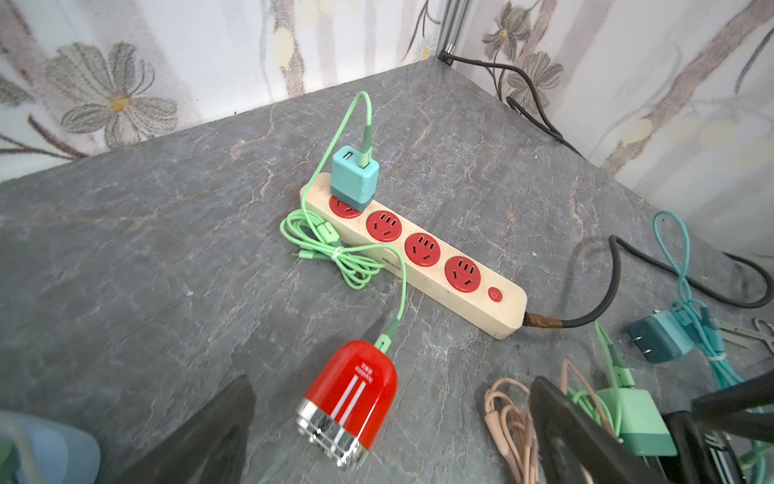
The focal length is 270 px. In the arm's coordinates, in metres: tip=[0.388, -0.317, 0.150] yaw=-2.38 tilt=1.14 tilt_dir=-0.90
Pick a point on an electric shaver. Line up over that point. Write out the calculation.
Electric shaver: pixel (351, 402)
Where the gripper would land: (360, 424)
Gap right in the image ≈ -0.007 m
Gap up in the image ≈ 0.012 m
Image right, in the arm's axes = (cos(yaw), sin(yaw)) = (cos(-2.38), sin(-2.38)) = (-0.724, -0.690)
Image up, in the arm's axes = (-sin(yaw), cos(yaw)) = (0.690, -0.724)
Move = gap right · image right + gap up · image up = -0.007 · (-0.724, -0.690) + 0.012 · (0.690, -0.724) = (0.013, -0.004) m
Target = tip + move = (0.388, -0.317) + (0.013, -0.004) = (0.401, -0.321) m
Length of the move = √(0.013² + (-0.004)²) = 0.014 m
Already lined up (within 0.02 m)? 0.014 < 0.02, so yes
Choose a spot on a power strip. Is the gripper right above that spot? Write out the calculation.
Power strip: pixel (506, 311)
Where the gripper would land: (360, 424)
Gap right in the image ≈ 0.128 m
Gap up in the image ≈ 0.085 m
Image right, in the arm's axes = (cos(yaw), sin(yaw)) = (cos(-2.38), sin(-2.38)) = (-0.724, -0.690)
Image up, in the arm's axes = (-sin(yaw), cos(yaw)) = (0.690, -0.724)
Move = gap right · image right + gap up · image up = 0.128 · (-0.724, -0.690) + 0.085 · (0.690, -0.724) = (-0.034, -0.150) m
Target = tip + move = (0.388, -0.317) + (-0.034, -0.150) = (0.354, -0.467) m
Length of the move = √((-0.034)² + (-0.150)²) = 0.154 m
Lined up (within 0.02 m)? 0.154 ≥ 0.02, so no
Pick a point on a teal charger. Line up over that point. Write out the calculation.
Teal charger: pixel (353, 178)
Where the gripper would land: (360, 424)
Gap right in the image ≈ -0.023 m
Gap up in the image ≈ 0.171 m
Image right, in the arm's axes = (cos(yaw), sin(yaw)) = (cos(-2.38), sin(-2.38)) = (-0.724, -0.690)
Image up, in the arm's axes = (-sin(yaw), cos(yaw)) = (0.690, -0.724)
Move = gap right · image right + gap up · image up = -0.023 · (-0.724, -0.690) + 0.171 · (0.690, -0.724) = (0.135, -0.108) m
Target = tip + move = (0.388, -0.317) + (0.135, -0.108) = (0.523, -0.425) m
Length of the move = √(0.135² + (-0.108)²) = 0.173 m
Already lined up (within 0.02 m)? 0.173 ≥ 0.02, so no
